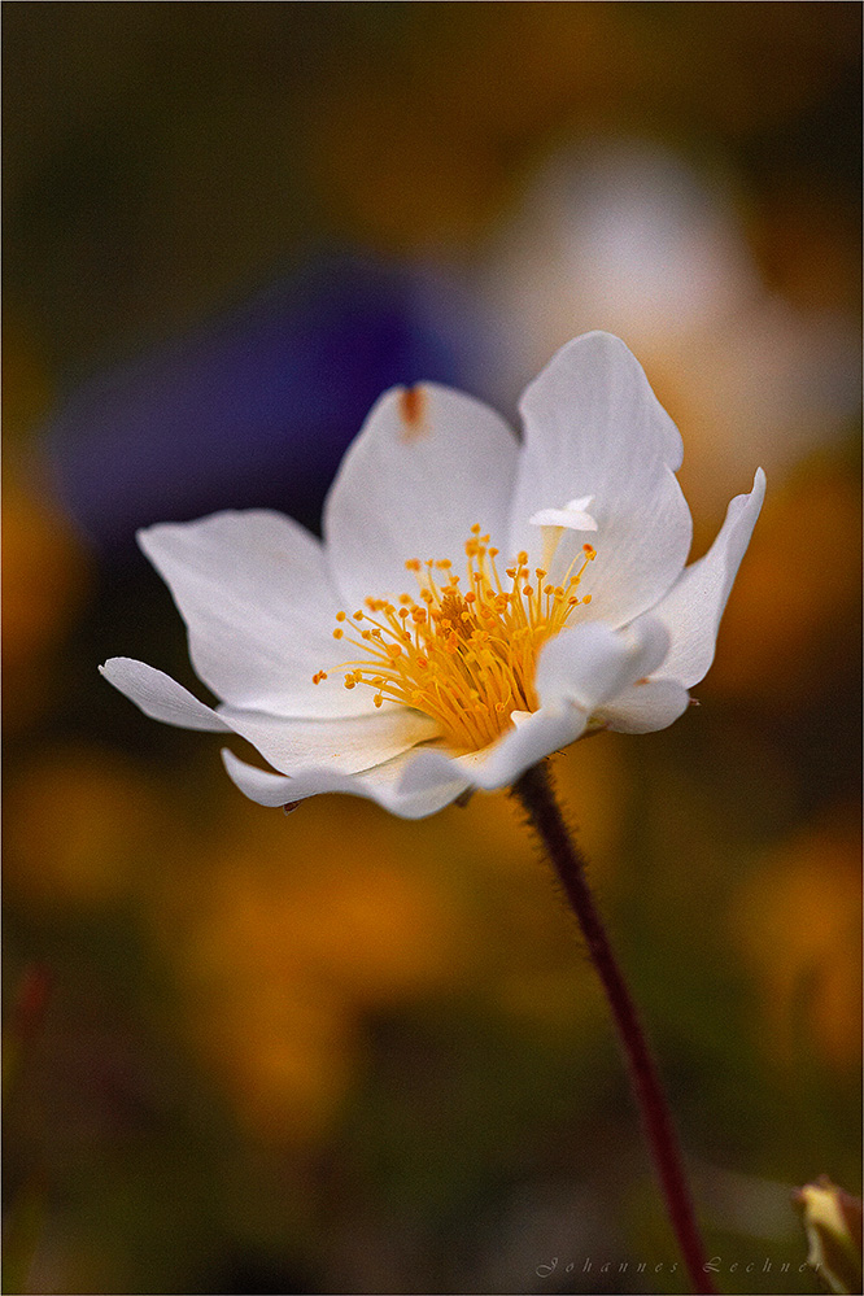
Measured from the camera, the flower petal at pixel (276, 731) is 3.7 inches away.
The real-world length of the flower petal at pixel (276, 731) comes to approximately 0.6 inches.
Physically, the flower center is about 0.6 inches in length.
